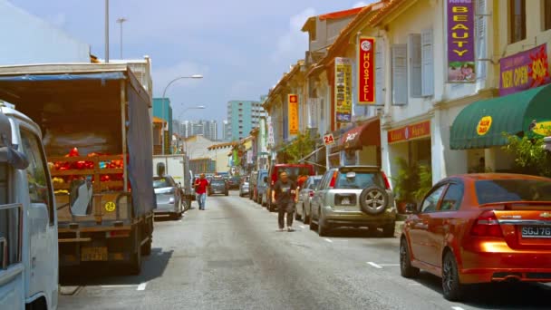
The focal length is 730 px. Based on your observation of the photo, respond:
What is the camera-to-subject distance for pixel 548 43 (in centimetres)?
1529

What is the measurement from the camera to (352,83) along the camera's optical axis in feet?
110

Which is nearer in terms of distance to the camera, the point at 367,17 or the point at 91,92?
the point at 91,92

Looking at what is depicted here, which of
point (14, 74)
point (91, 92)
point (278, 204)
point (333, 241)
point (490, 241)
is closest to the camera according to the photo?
point (490, 241)

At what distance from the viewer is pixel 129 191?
1123cm

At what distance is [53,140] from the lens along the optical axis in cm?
1359

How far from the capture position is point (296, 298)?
9227mm

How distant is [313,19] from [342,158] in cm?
1730

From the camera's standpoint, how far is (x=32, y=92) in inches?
483

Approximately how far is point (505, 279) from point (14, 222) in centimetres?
560

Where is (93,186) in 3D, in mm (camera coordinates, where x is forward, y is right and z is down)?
(11469, -2865, 493)

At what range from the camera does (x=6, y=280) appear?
4047 millimetres

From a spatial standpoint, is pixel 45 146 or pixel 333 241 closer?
pixel 45 146

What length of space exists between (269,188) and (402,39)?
10.8 m

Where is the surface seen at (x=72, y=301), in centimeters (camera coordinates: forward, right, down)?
(940, -262, 189)

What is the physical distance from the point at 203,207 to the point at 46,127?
22.9 meters

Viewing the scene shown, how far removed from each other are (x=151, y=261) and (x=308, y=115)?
116ft

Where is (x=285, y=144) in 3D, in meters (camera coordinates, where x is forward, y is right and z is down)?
(58.69, 0.84, -0.84)

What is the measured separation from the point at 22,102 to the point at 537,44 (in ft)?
35.1

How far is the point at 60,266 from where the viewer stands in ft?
36.4

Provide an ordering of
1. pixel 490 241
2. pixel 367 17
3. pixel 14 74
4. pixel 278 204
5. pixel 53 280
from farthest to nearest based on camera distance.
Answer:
pixel 367 17, pixel 278 204, pixel 14 74, pixel 490 241, pixel 53 280

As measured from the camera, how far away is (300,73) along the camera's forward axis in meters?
50.9
